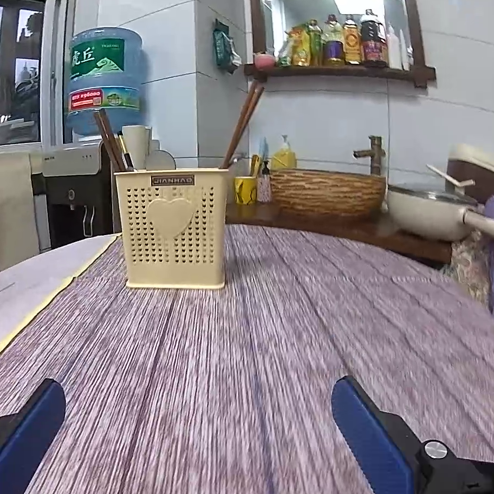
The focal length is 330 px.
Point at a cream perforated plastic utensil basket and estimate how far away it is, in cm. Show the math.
Position in the image: (171, 213)
Edge pixels: (172, 170), (172, 287)
Apparent size = 287 - 170 = 117 px
Actual size ≈ 15.1 cm
Distance from the camera = focal length · actual size / apparent size = 330 · 15.1 / 117 = 42.6 cm
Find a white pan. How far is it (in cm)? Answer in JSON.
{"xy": [433, 215], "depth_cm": 65.3}
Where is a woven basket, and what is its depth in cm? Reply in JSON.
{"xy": [298, 190], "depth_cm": 87.8}
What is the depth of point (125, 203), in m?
0.400
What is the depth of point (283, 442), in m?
0.191
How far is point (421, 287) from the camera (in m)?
0.422
